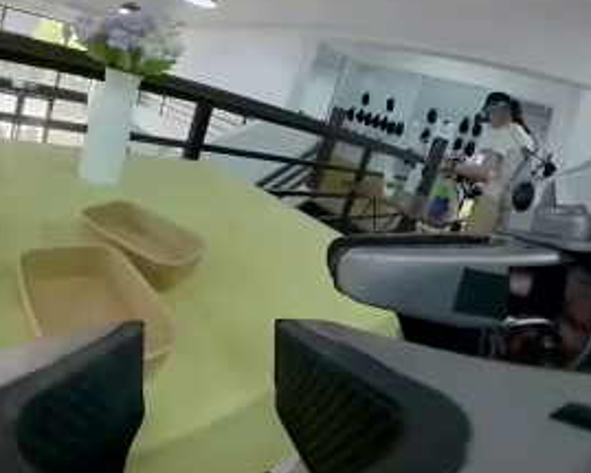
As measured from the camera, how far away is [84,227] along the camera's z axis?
14.59 inches

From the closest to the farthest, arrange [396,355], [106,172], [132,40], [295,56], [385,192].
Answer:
[396,355]
[132,40]
[106,172]
[385,192]
[295,56]

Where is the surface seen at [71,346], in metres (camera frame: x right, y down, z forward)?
(-0.060, 0.034, 0.080)

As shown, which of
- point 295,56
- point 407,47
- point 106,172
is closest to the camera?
point 106,172

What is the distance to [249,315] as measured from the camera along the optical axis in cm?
42.4

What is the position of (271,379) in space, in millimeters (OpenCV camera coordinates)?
(-21, 147, 342)

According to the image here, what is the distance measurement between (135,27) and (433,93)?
5653 mm

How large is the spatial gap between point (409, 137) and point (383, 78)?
1171 mm

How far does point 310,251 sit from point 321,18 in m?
4.539

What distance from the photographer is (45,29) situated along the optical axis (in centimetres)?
423.5

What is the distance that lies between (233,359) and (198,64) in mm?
6087

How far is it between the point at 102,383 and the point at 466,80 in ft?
19.452

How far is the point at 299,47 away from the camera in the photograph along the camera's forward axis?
4.626 meters

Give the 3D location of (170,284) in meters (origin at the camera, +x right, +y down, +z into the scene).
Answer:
(-0.151, 0.064, 0.395)

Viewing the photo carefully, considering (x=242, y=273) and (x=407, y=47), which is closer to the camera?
(x=242, y=273)

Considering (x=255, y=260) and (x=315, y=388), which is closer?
(x=315, y=388)

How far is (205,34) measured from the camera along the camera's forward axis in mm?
5060

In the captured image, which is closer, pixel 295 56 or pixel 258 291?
pixel 258 291

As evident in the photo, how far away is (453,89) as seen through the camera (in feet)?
16.195

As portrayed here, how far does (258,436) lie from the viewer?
279mm

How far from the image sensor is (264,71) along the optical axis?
15.859ft

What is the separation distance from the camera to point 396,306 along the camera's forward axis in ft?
0.519

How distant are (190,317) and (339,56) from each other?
19.913 feet
